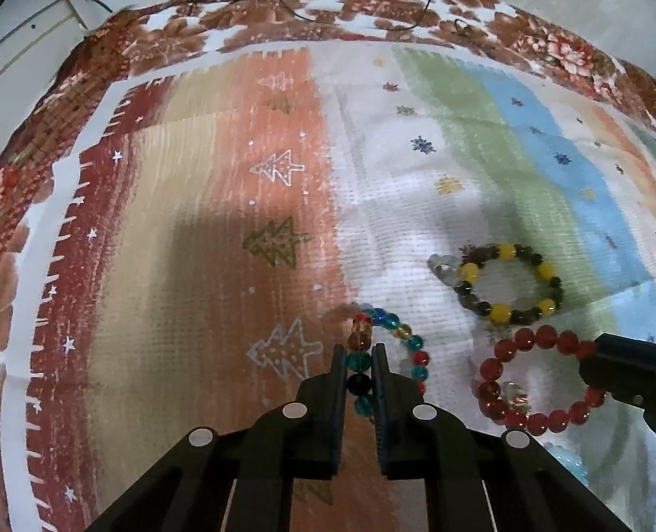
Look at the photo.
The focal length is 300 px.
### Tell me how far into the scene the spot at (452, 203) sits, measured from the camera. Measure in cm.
21.3cm

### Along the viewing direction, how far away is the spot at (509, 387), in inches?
5.7in

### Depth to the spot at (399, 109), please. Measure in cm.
27.4cm

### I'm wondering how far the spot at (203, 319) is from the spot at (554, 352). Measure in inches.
9.1in

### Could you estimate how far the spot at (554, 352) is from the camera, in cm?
15.8cm

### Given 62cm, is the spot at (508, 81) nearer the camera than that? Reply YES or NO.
YES

